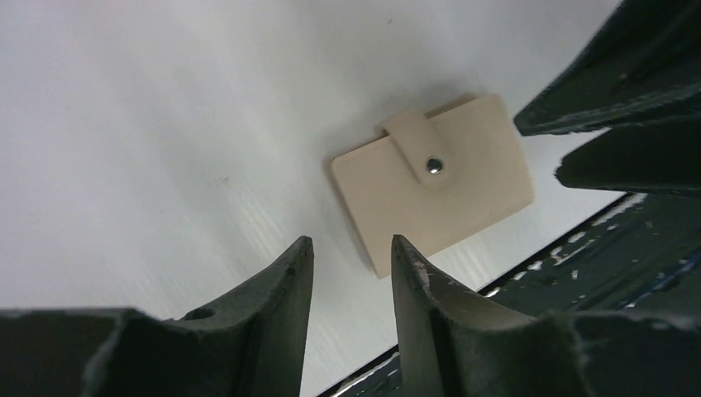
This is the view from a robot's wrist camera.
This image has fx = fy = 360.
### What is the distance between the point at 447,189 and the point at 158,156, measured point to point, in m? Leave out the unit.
0.165

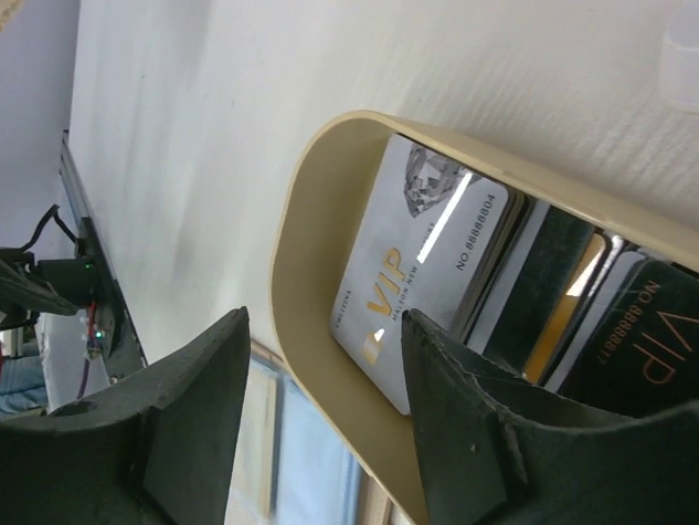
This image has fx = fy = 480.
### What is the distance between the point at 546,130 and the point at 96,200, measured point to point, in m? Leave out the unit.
0.578

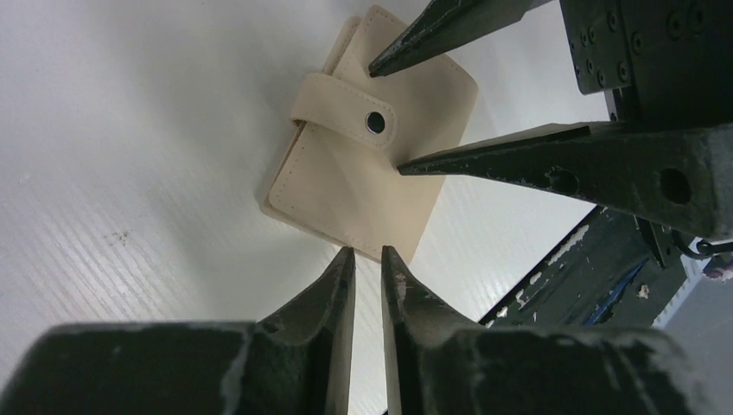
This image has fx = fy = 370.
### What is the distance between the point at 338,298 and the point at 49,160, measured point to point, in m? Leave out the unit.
0.119

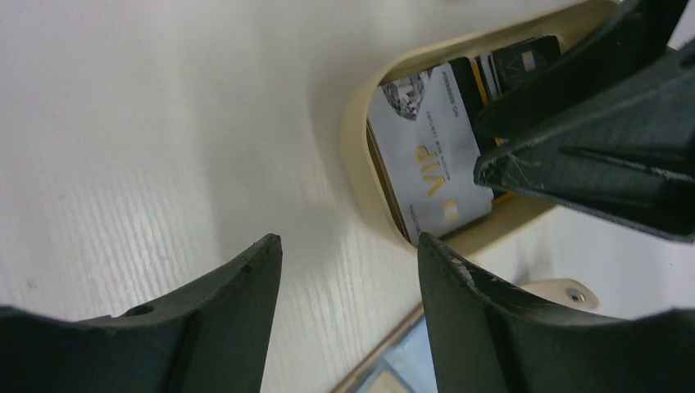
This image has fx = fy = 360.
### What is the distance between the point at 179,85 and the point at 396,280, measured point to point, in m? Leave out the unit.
0.152

